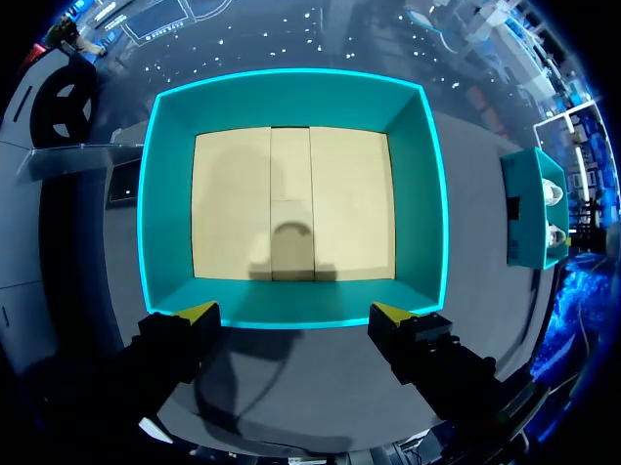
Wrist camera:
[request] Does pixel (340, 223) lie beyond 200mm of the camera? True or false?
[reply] true
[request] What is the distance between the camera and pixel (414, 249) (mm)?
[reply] 282
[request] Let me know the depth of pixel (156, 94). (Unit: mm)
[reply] 311
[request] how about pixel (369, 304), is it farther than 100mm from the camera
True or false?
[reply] true
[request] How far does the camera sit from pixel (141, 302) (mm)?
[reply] 316
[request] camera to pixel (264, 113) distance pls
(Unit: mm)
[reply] 282
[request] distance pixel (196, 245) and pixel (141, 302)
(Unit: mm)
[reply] 208
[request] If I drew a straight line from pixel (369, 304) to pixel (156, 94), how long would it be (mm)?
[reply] 619
